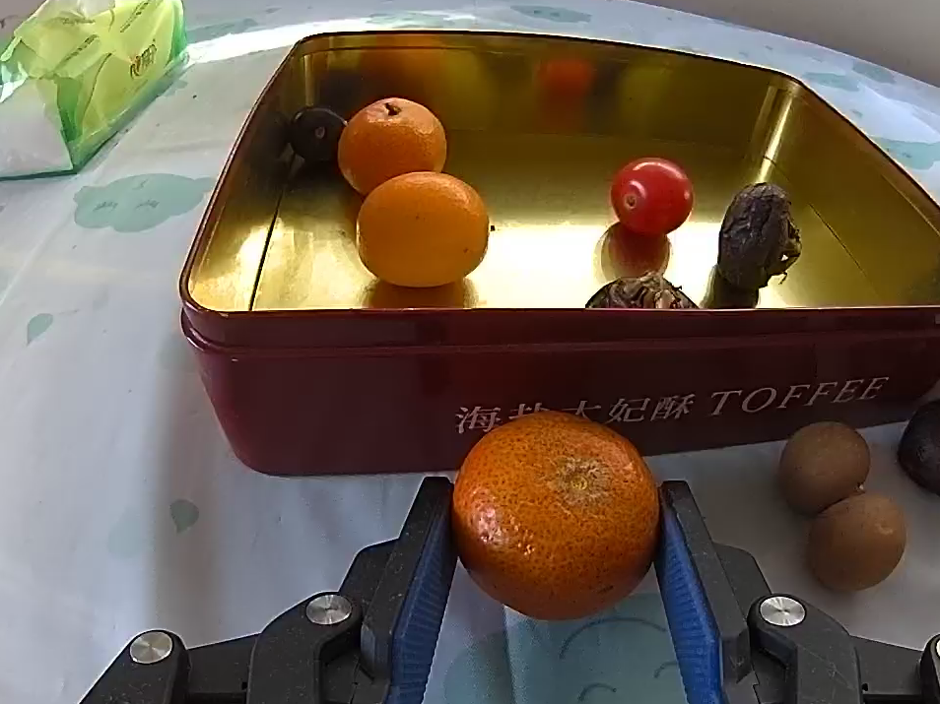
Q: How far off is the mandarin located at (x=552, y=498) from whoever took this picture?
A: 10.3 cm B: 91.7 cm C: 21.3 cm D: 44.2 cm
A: A
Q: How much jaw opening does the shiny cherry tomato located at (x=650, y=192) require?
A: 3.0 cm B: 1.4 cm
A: A
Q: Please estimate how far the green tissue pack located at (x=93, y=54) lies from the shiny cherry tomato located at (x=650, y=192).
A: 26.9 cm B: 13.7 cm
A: A
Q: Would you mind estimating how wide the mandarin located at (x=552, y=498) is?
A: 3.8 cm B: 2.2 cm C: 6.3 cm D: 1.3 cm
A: A
